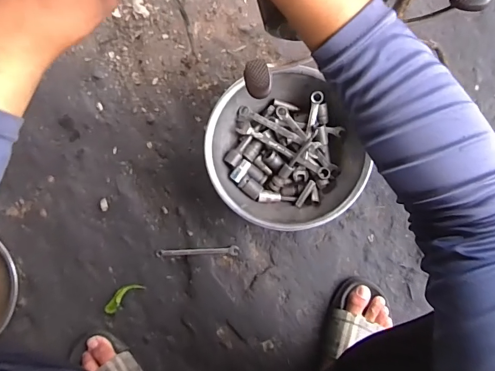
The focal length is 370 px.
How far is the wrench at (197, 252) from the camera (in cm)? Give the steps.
Edges: (156, 252), (239, 250)
Physical size across the view ~ 14.8 cm
Size in pixels = sqrt((239 - 156)**2 + (252 - 250)**2) = 83 px
Depth = focal length * physical size / size in pixels = 370 * 14.8 / 83 = 66.0 cm
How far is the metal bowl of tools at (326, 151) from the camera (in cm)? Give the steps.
Edges: (292, 65), (291, 231)
Physical size across the view ~ 28.5 cm
Size in pixels = sqrt((292 - 291)**2 + (231 - 65)**2) = 166 px
Depth = focal length * physical size / size in pixels = 370 * 28.5 / 166 = 63.5 cm
